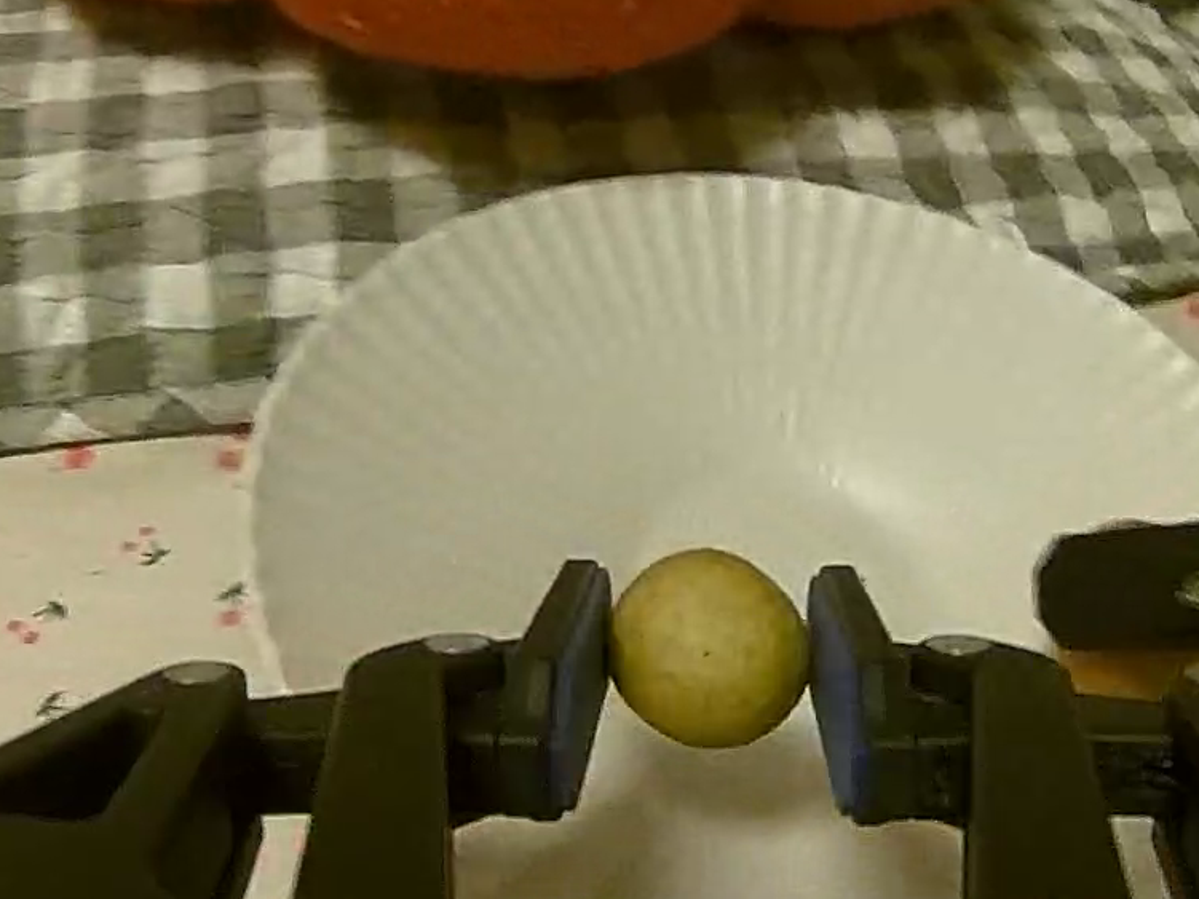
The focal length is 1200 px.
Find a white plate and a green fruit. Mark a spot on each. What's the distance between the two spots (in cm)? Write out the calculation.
White plate: at (625, 372), depth ≈ 26.2 cm
Green fruit: at (704, 633), depth ≈ 13.8 cm
Offset in the image plane ≈ 3.0 cm
Depth offset = 26.2 - 13.8 = 12.4 cm
Total distance = √(offset in the image plane² + depth offset²) = √(3.0² + 12.4²) = 12.8 cm
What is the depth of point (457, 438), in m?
0.23
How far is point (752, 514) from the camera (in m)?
0.25
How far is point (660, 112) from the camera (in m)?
0.31
